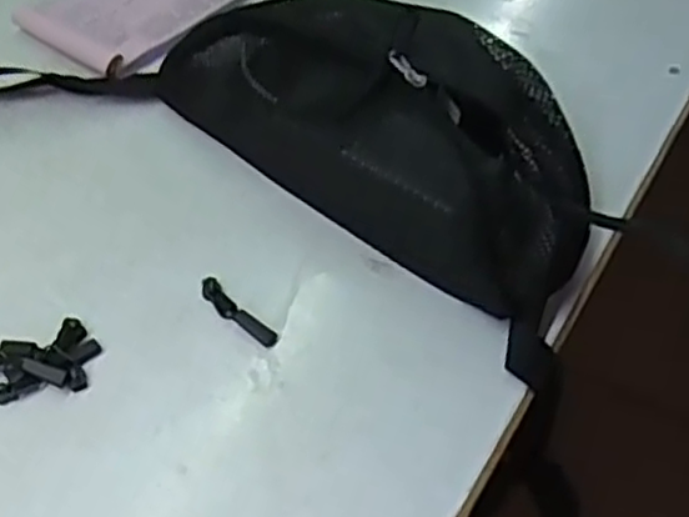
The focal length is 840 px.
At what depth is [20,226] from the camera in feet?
1.588

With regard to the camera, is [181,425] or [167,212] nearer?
[181,425]

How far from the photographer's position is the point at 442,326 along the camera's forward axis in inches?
17.69

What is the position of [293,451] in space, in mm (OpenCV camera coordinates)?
(-24, 91, 397)

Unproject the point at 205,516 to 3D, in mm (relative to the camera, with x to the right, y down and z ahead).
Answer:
(-63, 117, 374)

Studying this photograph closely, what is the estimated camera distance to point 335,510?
1.250 feet

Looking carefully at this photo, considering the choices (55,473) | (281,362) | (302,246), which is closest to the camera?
(55,473)

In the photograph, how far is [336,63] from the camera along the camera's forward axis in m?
0.469

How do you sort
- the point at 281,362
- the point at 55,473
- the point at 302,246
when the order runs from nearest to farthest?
1. the point at 55,473
2. the point at 281,362
3. the point at 302,246

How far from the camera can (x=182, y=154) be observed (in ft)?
1.704

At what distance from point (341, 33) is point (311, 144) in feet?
0.217

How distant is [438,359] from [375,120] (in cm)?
12.9

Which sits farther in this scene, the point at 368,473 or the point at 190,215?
the point at 190,215

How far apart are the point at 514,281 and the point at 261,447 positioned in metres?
0.154

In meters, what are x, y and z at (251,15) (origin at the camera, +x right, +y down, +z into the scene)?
(-0.055, -0.143, 0.493)

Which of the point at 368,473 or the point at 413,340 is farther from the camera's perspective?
the point at 413,340

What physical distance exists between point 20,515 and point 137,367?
0.092 meters

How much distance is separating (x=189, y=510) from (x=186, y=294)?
12.5 centimetres

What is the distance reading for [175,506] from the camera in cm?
37.6

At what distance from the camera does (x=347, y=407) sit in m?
0.418

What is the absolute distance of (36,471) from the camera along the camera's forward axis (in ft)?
1.250

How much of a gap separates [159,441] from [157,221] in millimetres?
146

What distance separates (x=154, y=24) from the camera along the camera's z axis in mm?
588
